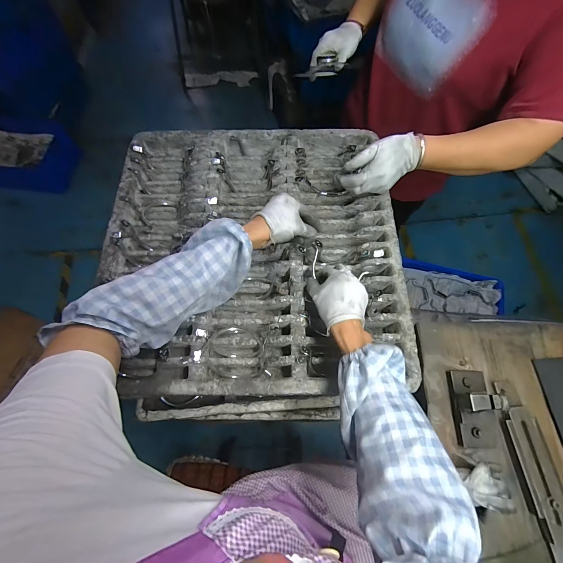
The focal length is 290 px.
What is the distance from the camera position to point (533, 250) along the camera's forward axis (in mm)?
1784

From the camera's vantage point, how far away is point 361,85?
2.275 feet

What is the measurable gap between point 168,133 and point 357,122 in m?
0.462

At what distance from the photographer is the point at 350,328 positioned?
1.320ft

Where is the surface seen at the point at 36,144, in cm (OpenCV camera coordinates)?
(-153.0, -85.3, 177.9)

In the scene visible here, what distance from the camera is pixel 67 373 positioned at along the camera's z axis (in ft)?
0.813

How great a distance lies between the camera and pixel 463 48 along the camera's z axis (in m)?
0.485

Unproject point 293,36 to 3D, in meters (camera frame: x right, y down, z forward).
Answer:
(0.058, -1.178, 1.375)

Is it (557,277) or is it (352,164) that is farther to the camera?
(557,277)

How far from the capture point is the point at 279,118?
1745 millimetres

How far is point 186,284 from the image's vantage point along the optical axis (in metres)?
0.366

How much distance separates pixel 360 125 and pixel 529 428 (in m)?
0.738

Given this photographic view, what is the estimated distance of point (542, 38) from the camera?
17.01 inches

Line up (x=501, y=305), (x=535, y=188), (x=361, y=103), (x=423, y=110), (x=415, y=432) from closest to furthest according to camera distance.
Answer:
(x=415, y=432) → (x=423, y=110) → (x=361, y=103) → (x=501, y=305) → (x=535, y=188)

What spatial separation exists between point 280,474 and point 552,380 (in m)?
0.568

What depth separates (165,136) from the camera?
2.086ft

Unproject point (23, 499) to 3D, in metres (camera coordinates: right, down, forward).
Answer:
(-0.147, 0.124, 0.163)

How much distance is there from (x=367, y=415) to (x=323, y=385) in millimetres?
94

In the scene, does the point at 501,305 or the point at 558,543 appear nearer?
the point at 558,543

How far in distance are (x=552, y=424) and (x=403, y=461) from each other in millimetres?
465

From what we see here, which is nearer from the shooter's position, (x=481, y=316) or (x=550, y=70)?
(x=550, y=70)

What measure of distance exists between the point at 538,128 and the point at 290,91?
1.464m

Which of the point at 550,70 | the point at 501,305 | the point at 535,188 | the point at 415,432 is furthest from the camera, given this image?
the point at 535,188
